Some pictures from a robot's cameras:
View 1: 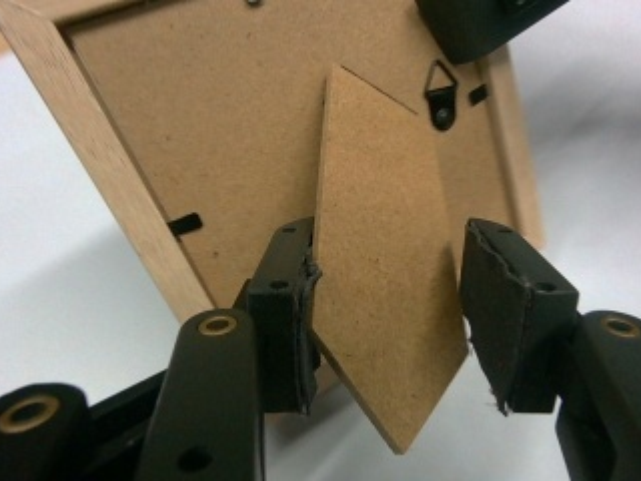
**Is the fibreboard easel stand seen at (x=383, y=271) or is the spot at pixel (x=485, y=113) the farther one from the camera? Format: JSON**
{"value": "spot at pixel (x=485, y=113)"}

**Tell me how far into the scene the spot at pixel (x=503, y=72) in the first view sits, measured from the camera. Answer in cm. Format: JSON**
{"value_cm": 14.0}

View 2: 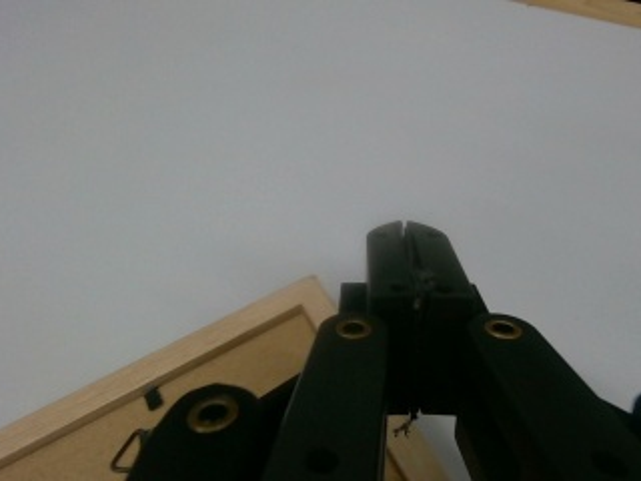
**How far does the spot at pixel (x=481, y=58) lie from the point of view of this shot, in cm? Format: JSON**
{"value_cm": 29.0}

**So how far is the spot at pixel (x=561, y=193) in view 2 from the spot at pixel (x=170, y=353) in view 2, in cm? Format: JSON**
{"value_cm": 19.2}

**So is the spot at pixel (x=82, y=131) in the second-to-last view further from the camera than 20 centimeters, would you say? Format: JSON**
{"value": false}

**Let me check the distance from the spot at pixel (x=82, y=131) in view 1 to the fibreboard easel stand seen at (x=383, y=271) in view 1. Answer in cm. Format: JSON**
{"value_cm": 6.5}

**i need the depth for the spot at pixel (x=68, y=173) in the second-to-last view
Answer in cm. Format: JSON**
{"value_cm": 22.6}

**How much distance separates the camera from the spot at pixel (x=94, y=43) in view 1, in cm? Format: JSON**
{"value_cm": 8.9}

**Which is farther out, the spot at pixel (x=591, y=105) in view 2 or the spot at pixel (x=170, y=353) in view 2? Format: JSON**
{"value": "spot at pixel (x=591, y=105) in view 2"}

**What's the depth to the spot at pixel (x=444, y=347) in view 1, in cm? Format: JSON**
{"value_cm": 8.6}

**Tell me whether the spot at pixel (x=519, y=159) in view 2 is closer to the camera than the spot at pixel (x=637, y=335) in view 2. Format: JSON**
{"value": false}

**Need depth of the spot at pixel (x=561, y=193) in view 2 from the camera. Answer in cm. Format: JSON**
{"value_cm": 21.0}

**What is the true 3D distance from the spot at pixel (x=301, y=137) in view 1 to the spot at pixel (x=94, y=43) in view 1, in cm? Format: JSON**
{"value_cm": 4.6}

